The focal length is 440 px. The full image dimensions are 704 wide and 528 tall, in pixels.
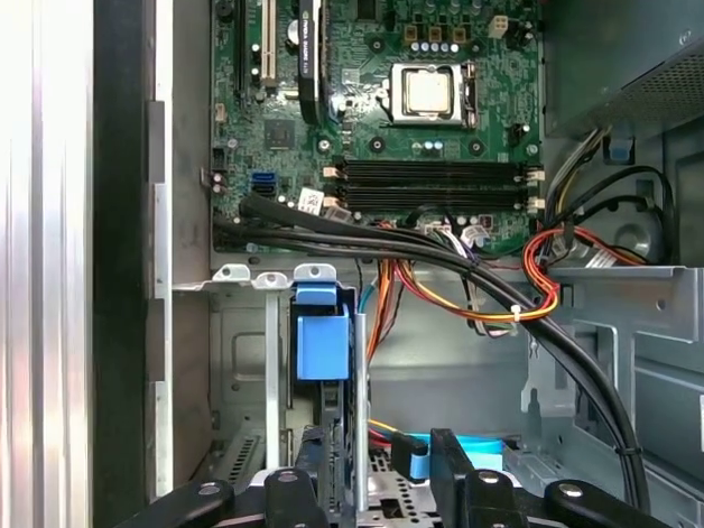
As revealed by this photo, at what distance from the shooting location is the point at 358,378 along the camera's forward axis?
19.5 cm

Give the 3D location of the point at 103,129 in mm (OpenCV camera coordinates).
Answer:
(-92, -50, 163)

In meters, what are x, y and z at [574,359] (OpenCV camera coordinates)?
(0.121, 0.052, 0.238)

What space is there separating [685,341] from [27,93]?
1.473ft

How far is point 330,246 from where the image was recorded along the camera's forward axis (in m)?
0.26

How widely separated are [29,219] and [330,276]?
0.28 m

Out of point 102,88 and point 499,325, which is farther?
point 499,325

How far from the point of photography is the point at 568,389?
0.955ft

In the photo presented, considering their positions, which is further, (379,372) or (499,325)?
(379,372)

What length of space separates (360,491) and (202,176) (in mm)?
218

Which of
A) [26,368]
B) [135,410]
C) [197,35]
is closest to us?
[135,410]

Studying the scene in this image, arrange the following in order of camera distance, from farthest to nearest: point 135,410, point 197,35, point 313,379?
point 197,35 > point 313,379 > point 135,410

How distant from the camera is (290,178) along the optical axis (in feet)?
1.06

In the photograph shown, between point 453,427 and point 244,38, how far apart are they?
331 millimetres

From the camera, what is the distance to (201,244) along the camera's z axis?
29.5 centimetres

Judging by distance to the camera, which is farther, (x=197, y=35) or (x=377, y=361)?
(x=377, y=361)

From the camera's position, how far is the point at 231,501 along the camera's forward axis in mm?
98

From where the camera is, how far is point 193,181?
276 mm

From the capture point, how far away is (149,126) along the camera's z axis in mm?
168

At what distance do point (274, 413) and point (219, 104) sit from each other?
0.23 m

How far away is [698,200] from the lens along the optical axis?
0.32 m

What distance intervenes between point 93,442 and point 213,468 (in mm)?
133

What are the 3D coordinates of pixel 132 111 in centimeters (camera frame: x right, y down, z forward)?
(-8.1, -5.7, 16.4)
